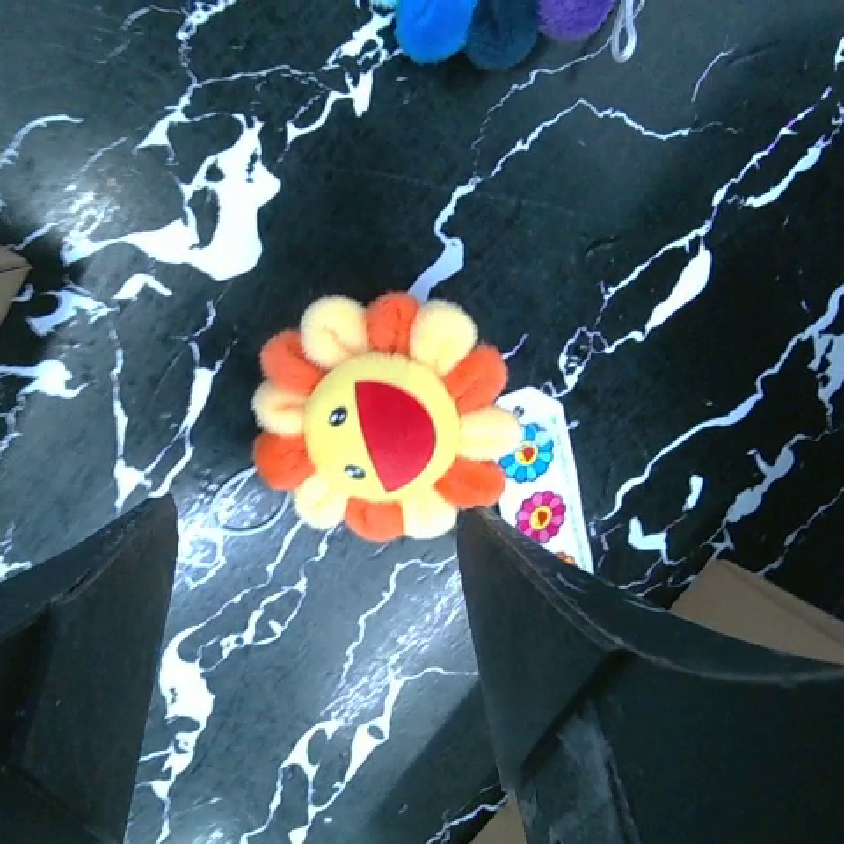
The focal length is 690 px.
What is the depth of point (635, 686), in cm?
6.6
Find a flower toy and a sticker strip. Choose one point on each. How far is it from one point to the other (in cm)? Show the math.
Flower toy: at (377, 442), depth ≈ 17.2 cm
Sticker strip: at (533, 482), depth ≈ 20.3 cm
Offset across the image ≈ 5.0 cm
Depth offset = 20.3 - 17.2 = 3.1 cm
Total distance = √(offset across the image² + depth offset²) = √(5.0² + 3.1²) = 5.9 cm
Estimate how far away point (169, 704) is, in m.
0.210
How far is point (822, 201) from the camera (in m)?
0.192
